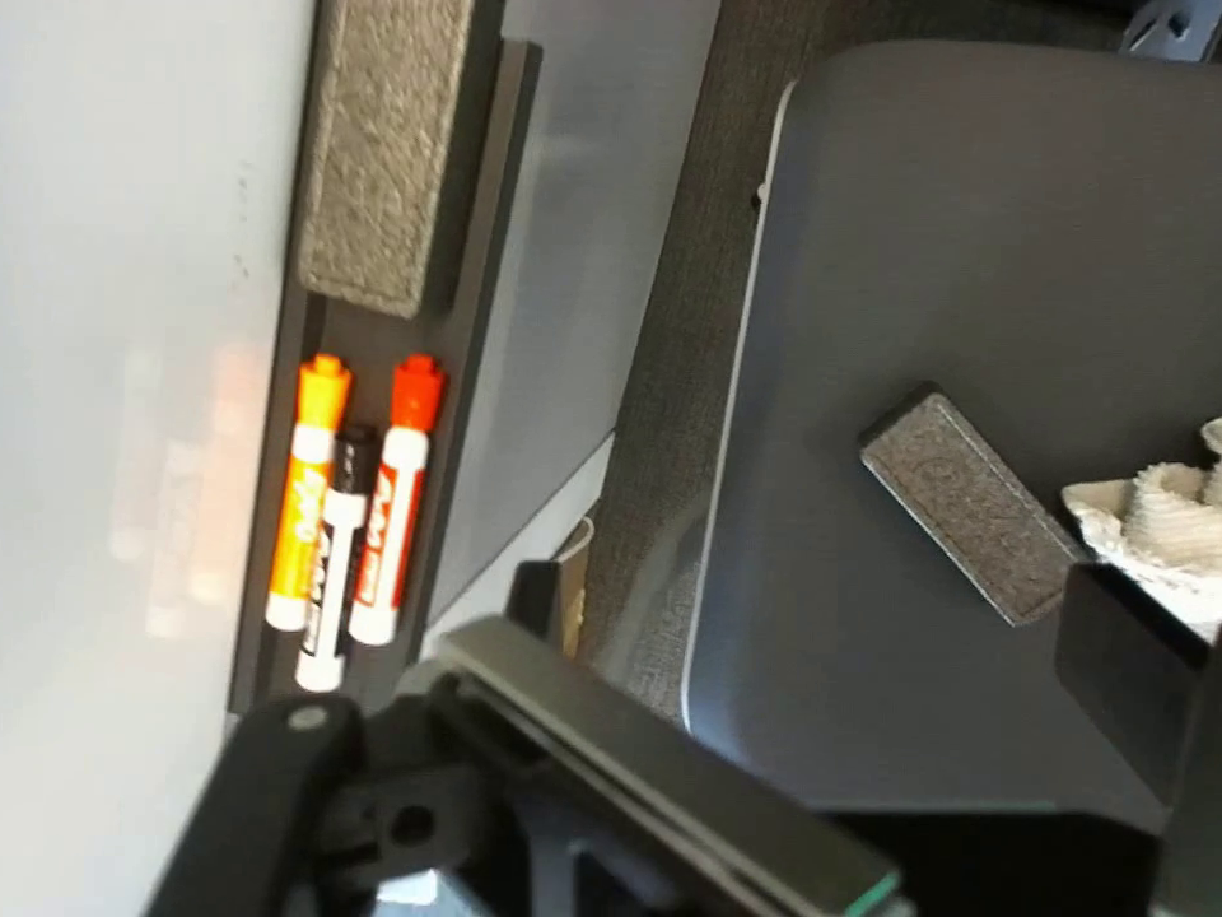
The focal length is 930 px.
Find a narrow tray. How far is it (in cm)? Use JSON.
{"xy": [367, 327], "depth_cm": 36.4}
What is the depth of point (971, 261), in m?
0.464
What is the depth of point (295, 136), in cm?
33.7
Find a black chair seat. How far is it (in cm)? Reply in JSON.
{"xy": [900, 254], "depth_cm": 47.1}
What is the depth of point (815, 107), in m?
0.466
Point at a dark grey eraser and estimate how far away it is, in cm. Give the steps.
Pixel: (971, 503)
Opposite edges: (934, 543), (1013, 472)
Span in the image = sqrt((1013 - 934)^2 + (543 - 472)^2) = 106 px
Physical span: about 5.0 cm
Depth = focal length * physical span / span in the image = 930 * 5.0 / 106 = 43.9 cm
